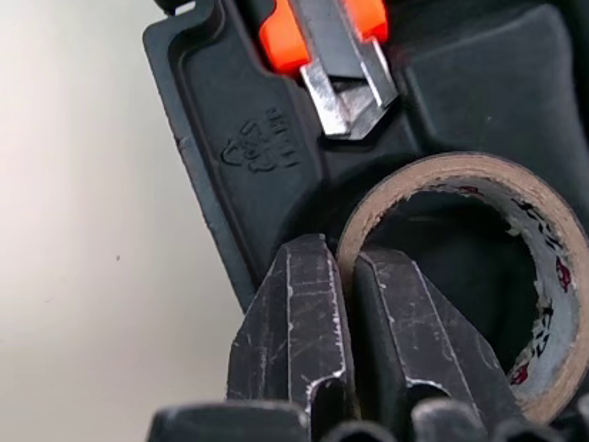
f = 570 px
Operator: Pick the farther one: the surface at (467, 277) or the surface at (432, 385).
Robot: surface at (467, 277)
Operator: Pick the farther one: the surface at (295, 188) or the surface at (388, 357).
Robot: surface at (295, 188)
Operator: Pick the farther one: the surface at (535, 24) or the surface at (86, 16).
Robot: surface at (86, 16)
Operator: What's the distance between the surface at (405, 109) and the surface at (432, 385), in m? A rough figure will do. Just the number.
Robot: 0.07
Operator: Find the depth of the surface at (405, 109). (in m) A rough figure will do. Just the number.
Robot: 0.12
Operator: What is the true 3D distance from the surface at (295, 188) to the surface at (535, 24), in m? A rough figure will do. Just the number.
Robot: 0.06
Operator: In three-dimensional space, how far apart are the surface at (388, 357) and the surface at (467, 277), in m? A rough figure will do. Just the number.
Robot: 0.06
